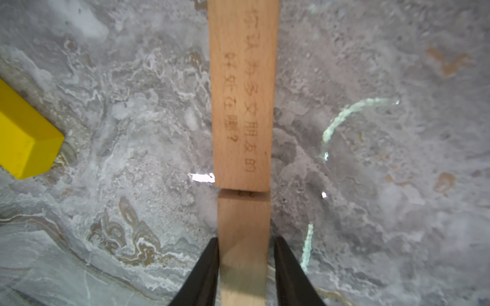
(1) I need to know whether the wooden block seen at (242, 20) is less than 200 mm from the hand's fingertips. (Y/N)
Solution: Y
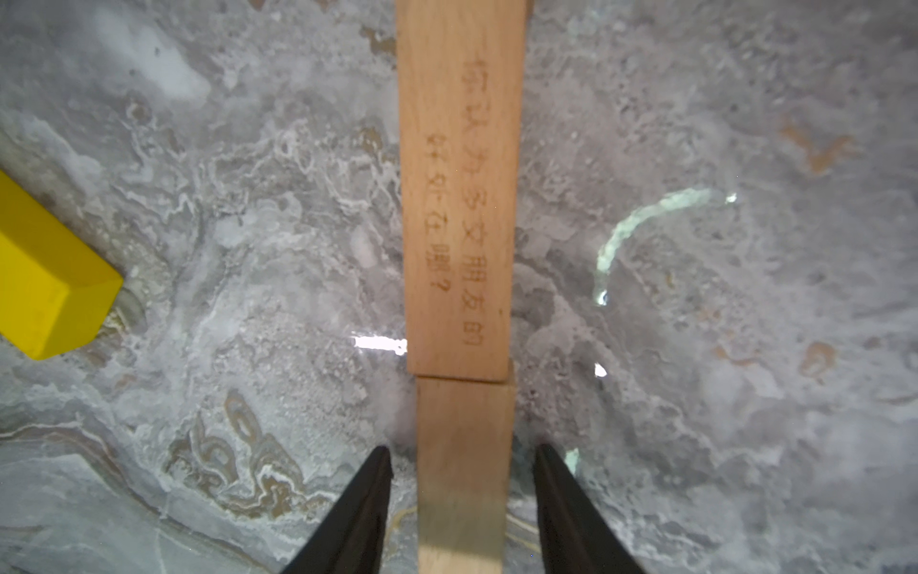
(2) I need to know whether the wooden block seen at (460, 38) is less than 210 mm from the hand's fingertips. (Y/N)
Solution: Y
